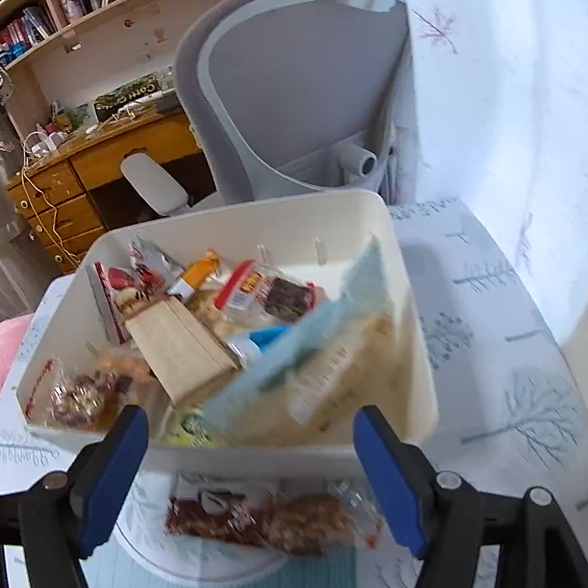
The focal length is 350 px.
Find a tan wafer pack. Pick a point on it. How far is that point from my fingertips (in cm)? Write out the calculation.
Where the fingertips would meet: pixel (254, 413), depth ≈ 12.9 cm
Tan wafer pack: pixel (181, 347), depth ≈ 27.1 cm
Forward = object depth − fingertip depth = 27.1 − 12.9 = 14.2 cm
Right of the fingertips ≈ -5.6 cm
Down from the fingertips ≈ -1.2 cm
Distance = √(forward² + right² + down²) = √(14.2² + (-5.6)² + (-1.2)²) = 15.3 cm
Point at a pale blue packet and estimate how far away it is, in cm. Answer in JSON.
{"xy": [295, 347], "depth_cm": 17.6}
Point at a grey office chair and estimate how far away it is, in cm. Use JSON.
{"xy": [295, 85], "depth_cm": 41.9}
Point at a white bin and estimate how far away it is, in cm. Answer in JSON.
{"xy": [415, 381], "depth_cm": 19.4}
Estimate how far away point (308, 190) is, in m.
0.522
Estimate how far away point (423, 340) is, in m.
0.185
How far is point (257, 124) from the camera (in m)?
0.434
